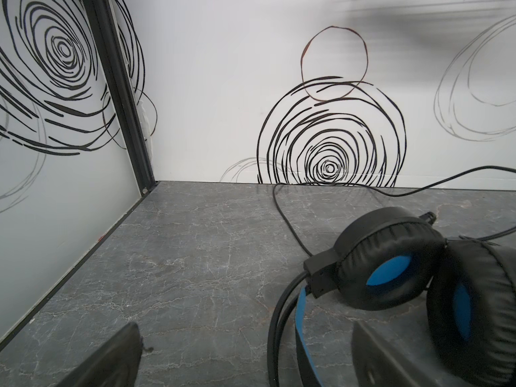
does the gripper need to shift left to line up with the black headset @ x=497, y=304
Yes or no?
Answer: No
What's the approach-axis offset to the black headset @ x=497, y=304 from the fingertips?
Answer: 4.0 cm
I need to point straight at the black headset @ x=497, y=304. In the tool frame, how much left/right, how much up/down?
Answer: 16.5 cm to the right, then 3.2 cm down
